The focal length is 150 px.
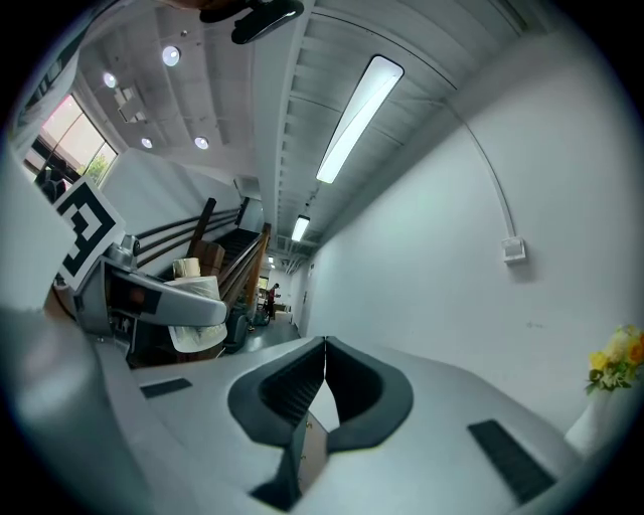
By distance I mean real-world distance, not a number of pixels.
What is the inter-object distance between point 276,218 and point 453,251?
2.926m

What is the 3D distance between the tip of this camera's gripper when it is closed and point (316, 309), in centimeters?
275.3

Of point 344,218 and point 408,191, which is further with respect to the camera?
point 344,218

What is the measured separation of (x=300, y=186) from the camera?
2.203m

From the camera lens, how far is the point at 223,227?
379.3 cm

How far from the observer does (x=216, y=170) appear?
14.269 feet

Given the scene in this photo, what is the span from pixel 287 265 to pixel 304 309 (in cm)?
143.9

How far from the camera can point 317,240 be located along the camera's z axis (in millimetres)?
3934

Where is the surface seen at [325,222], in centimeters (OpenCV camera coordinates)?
(3.4, -79.4, 320.6)

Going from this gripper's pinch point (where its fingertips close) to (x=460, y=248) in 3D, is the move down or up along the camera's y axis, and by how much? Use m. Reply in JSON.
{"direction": "up", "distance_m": 0.106}

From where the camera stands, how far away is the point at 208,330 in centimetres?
12.5

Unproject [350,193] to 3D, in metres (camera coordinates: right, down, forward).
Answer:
(0.398, -0.989, 2.148)

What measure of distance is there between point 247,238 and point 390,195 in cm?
410.3

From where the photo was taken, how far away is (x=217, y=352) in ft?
5.004

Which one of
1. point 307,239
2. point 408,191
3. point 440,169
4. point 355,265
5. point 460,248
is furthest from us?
point 307,239

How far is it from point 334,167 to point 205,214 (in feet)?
9.769

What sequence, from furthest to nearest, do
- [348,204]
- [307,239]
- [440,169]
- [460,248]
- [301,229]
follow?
[307,239] > [301,229] > [348,204] > [440,169] > [460,248]

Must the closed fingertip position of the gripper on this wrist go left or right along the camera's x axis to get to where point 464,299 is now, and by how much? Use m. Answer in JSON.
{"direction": "right", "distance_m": 0.628}

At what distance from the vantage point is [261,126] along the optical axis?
3.401 feet

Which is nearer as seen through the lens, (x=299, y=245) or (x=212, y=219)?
(x=212, y=219)

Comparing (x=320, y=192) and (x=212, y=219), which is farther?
(x=212, y=219)

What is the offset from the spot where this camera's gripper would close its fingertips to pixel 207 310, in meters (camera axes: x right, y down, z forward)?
(-0.097, -0.008, 0.007)

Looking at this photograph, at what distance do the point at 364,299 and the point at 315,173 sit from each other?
169.5cm

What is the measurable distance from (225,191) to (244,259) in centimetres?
292.6

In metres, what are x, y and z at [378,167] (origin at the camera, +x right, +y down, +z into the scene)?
(0.645, -1.087, 1.574)

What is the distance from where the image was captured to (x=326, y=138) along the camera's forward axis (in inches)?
53.13

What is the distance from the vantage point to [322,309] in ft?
7.902
